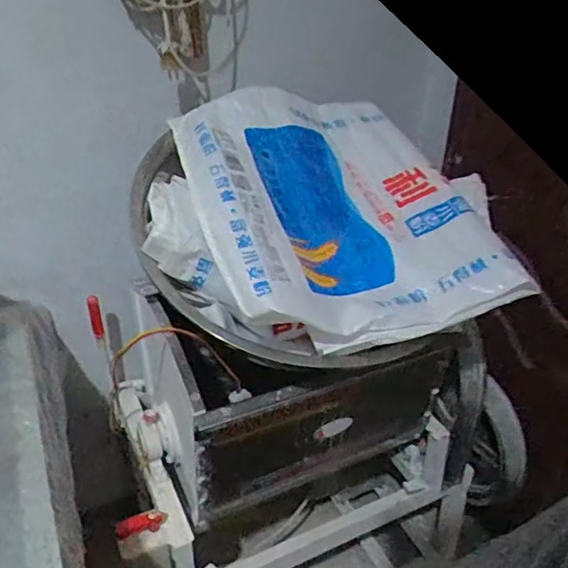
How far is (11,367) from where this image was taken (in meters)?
0.883

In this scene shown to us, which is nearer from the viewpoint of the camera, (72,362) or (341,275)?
(341,275)

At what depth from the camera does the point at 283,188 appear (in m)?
0.914

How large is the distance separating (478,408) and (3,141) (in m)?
1.135

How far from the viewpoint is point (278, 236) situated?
0.831 m

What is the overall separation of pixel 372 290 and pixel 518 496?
839mm

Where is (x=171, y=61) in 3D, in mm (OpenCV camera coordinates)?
(-198, -392, 978)

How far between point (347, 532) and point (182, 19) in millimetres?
1048

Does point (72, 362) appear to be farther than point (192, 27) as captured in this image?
Yes

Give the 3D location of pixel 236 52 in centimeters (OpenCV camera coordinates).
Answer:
(-9.8, -47.3, 113.3)

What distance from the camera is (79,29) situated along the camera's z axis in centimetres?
104.6

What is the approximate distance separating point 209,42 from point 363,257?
1.830ft

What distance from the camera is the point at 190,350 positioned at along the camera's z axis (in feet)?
4.121

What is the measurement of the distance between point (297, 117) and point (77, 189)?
1.521 feet

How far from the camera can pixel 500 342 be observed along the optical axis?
1224 millimetres

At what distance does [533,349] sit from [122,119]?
1022mm

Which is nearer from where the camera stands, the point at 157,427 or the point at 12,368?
the point at 12,368

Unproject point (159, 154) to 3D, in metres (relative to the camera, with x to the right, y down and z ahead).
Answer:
(-0.230, -0.239, 1.023)

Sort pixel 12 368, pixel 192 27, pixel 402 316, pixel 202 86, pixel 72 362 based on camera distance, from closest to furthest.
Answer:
1. pixel 402 316
2. pixel 12 368
3. pixel 192 27
4. pixel 202 86
5. pixel 72 362

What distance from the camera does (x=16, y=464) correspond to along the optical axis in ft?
2.337

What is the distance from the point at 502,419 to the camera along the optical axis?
1322mm

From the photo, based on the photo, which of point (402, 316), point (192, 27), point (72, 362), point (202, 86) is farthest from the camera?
point (72, 362)

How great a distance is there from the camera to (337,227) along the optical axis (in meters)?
0.910
